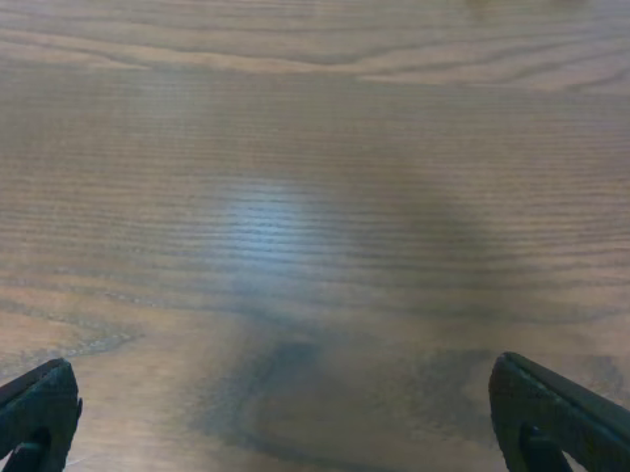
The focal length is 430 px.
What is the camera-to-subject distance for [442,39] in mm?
316

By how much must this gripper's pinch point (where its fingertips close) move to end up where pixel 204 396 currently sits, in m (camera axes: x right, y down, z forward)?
(-0.037, 0.033, 0.080)

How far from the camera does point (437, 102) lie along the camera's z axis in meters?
0.281

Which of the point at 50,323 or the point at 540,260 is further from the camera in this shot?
the point at 540,260

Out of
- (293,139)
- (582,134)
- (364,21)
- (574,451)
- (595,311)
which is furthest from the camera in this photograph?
(364,21)

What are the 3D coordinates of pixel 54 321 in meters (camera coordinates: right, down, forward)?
(-0.118, 0.039, 0.182)

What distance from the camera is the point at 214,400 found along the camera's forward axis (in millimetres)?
174

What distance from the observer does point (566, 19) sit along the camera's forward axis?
0.344m

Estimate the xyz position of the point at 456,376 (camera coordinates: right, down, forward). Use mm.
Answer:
(61, 62, 192)

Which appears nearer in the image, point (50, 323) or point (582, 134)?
point (50, 323)

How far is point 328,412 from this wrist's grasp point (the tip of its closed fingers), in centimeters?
9.3

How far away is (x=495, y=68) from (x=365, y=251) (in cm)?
18.0

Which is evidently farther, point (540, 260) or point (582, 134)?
point (582, 134)

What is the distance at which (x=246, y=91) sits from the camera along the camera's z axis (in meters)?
0.269

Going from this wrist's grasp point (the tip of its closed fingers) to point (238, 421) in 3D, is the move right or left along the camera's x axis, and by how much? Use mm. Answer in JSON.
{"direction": "left", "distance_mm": 22}

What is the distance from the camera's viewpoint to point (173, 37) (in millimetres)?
289

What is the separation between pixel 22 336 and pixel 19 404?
0.128 meters

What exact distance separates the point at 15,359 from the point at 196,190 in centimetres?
11.6

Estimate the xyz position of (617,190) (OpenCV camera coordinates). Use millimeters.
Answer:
(172, -26, 258)

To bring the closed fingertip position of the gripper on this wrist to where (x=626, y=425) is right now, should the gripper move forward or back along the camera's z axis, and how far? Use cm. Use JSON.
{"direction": "back", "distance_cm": 2.6}

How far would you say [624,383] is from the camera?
0.656 feet

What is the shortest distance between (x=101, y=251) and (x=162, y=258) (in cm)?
3.1

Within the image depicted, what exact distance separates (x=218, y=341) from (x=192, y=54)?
0.657 ft

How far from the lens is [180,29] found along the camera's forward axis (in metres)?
0.295

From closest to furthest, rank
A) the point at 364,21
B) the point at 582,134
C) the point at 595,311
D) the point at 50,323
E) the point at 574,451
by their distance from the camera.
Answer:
the point at 574,451 < the point at 50,323 < the point at 595,311 < the point at 582,134 < the point at 364,21

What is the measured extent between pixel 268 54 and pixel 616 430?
11.09 inches

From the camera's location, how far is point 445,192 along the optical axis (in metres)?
0.244
